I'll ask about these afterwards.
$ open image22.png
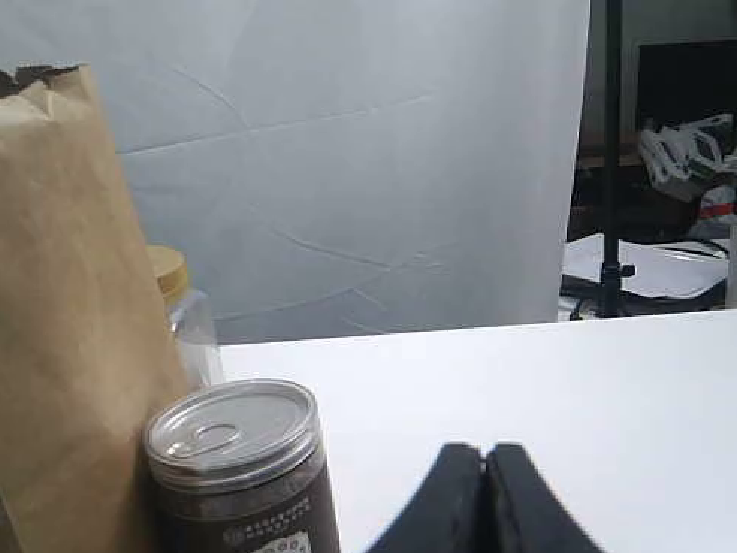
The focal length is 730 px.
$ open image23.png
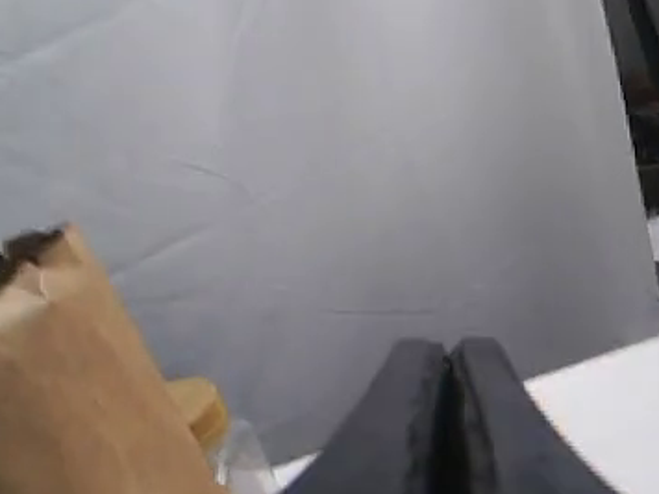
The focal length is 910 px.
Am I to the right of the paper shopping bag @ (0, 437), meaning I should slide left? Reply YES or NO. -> YES
